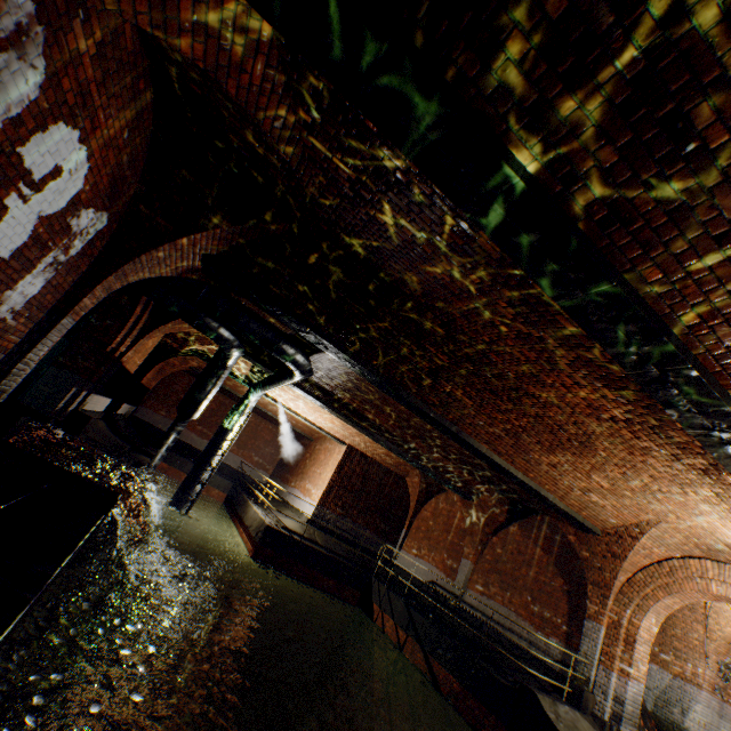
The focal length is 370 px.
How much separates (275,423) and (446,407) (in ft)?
65.2

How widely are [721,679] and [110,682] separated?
1847cm

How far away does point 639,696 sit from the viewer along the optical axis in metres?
8.96

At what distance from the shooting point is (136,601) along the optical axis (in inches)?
577

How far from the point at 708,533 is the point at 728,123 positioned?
358 inches

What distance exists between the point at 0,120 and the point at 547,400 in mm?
7260

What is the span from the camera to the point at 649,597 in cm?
942

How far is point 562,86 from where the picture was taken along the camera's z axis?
2318 millimetres

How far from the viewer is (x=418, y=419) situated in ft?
33.7

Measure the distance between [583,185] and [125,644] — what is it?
16669 mm

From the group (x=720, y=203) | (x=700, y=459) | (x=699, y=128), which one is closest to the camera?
(x=699, y=128)

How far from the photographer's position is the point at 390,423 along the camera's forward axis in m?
11.9

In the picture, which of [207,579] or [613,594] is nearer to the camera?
[613,594]

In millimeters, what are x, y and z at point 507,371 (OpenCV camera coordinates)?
(2331, 103, 5992)

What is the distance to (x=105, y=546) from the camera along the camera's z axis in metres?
16.9

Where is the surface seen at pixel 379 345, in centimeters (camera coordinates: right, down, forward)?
(27, -38, 699)

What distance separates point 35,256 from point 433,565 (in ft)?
54.5

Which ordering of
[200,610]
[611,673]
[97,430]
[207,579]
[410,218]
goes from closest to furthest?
[410,218] < [611,673] < [97,430] < [200,610] < [207,579]

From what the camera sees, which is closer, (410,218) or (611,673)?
(410,218)

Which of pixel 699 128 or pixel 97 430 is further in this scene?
pixel 97 430

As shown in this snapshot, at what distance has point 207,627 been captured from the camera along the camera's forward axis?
12.6 m

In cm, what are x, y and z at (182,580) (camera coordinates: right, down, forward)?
(-872, 1024, 1739)

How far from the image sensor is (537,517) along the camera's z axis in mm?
13156
